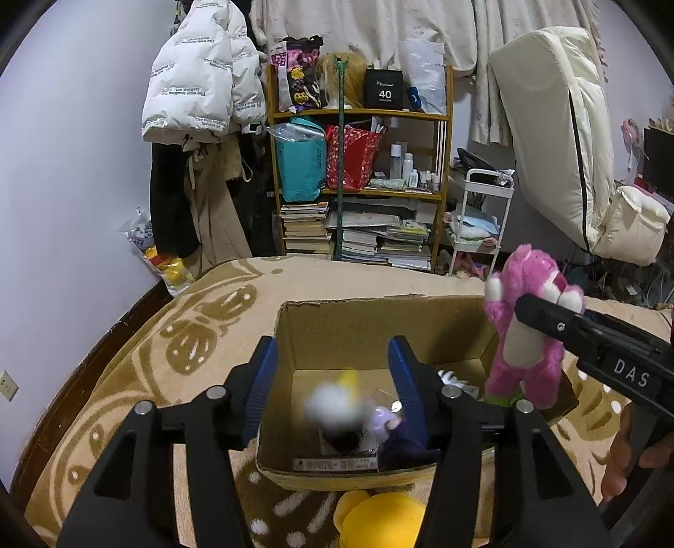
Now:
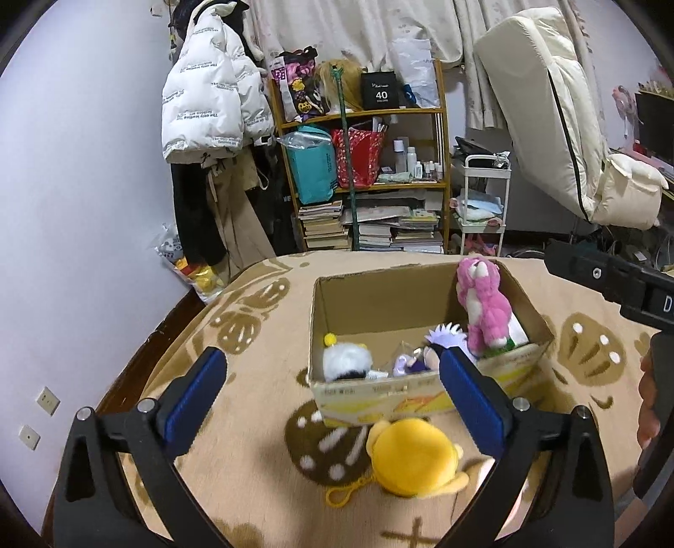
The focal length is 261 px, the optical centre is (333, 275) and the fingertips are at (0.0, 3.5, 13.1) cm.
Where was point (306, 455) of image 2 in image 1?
[258, 519]
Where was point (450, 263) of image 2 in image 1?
[455, 296]
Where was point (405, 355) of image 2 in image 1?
[382, 407]
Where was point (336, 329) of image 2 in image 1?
[306, 364]
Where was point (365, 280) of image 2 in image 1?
[348, 309]
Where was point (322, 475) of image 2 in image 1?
[278, 542]
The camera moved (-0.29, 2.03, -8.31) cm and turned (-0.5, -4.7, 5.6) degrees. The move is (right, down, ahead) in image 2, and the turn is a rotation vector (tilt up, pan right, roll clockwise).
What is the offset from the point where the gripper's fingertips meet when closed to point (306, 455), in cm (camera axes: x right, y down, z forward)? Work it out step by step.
Match in image 1: (258, 519)
Lens distortion: too large to triangulate
Depth ≈ 23.6 cm
Right of the camera ≈ -3.0 cm
Down from the camera ≈ 19.9 cm
Offset = (right, down, depth) − fingertips = (-3.0, 19.9, 23.6) − (0.0, 3.5, 13.1) = (-3.0, 16.4, 10.5) cm
Between the fingers? no
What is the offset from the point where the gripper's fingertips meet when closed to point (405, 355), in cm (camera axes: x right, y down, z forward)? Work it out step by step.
Match in image 1: (382, 407)
Lens distortion: too large to triangulate
Depth ≈ 31.4 cm
Right of the camera ≈ 9.2 cm
Down from the camera ≈ 10.3 cm
Offset = (right, down, depth) − fingertips = (9.2, 10.3, 31.4) − (0.0, 3.5, 13.1) = (9.2, 6.8, 18.3) cm
Between the fingers? no
